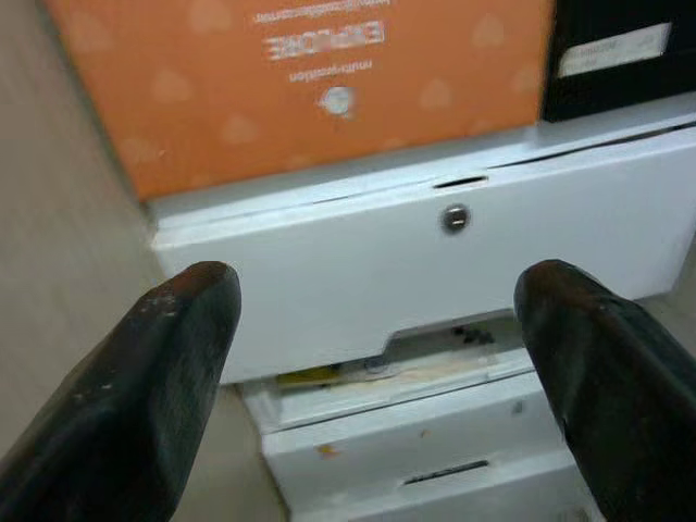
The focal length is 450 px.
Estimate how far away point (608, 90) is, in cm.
29.5
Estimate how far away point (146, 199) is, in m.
0.28
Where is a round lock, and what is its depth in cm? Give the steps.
Pixel: (455, 221)
Edges: (455, 204), (455, 234)
Apparent span = 234 - 204 = 30 px
Real span ≈ 2.3 cm
Distance from the camera = focal length · real span / apparent span = 450 · 2.3 / 30 = 34.5 cm
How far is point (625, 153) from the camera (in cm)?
32.0
